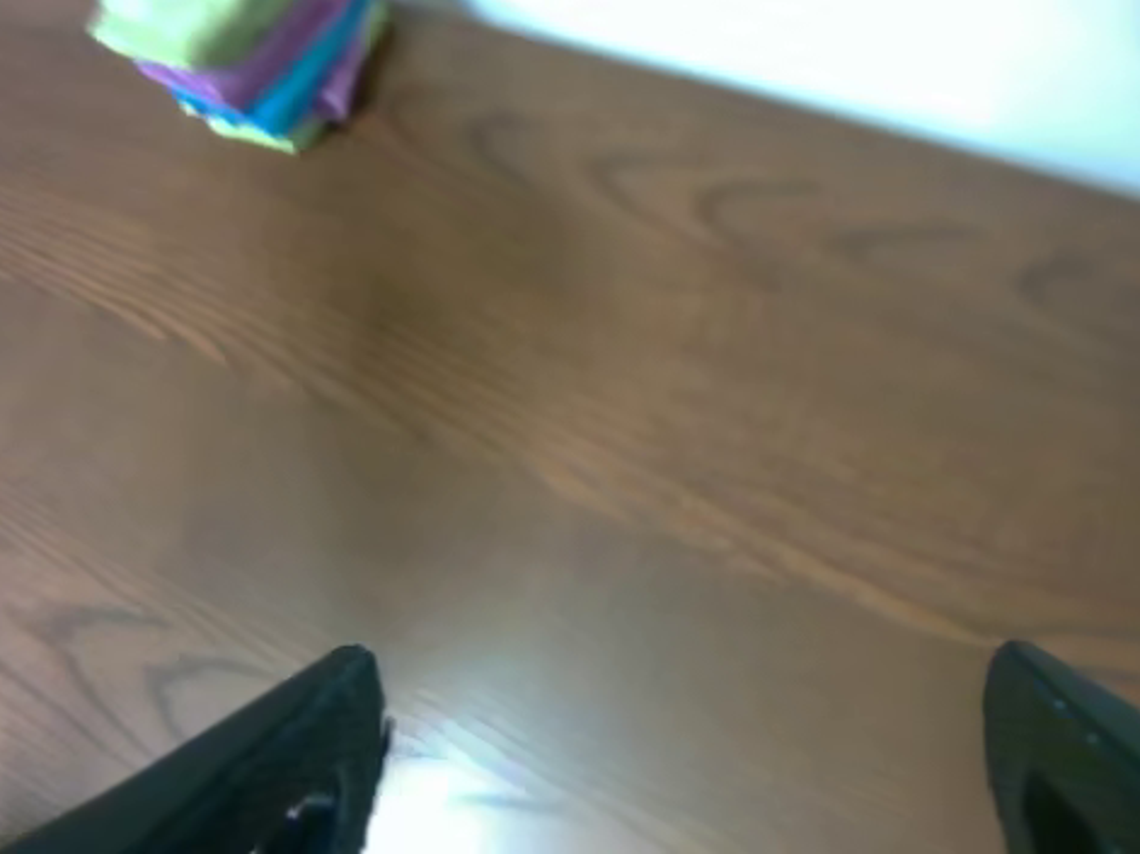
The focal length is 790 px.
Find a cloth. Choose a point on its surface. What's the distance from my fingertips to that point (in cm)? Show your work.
Where the fingertips would meet: at (671, 703), depth: about 9.5 cm
Cloth: at (173, 22), depth: about 52.5 cm
Ahead = object depth - fingertip depth = 52.5 - 9.5 = 43.0 cm
Right of the fingertips: about -33.7 cm
Down from the fingertips: about -30.0 cm
Straight-line distance = sqrt(ahead^2 + right^2 + down^2) = sqrt(43.0^2 + (-33.7)^2 + (-30.0)^2) = 62.3 cm
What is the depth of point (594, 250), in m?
0.595
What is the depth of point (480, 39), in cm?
66.5
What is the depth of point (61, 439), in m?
0.595
